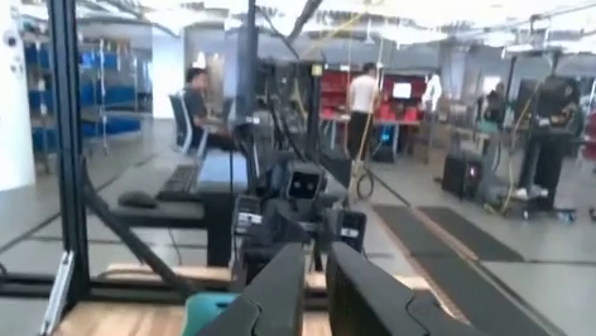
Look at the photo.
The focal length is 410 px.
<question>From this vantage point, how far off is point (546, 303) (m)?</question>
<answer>2.68</answer>
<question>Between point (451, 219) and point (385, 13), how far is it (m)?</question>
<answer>2.45</answer>
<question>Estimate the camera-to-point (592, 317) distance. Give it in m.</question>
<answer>2.55</answer>
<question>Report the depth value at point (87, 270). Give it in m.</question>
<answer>0.79</answer>
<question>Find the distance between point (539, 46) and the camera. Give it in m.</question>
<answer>4.84</answer>
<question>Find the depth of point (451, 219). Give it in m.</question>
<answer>4.33</answer>
